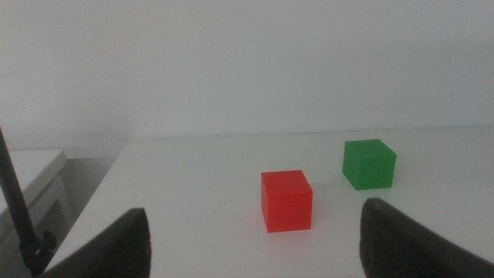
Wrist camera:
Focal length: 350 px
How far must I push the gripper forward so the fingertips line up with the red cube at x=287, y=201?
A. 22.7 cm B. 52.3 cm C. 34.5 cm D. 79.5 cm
A.
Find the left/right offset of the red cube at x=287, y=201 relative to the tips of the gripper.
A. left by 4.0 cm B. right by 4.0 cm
B.
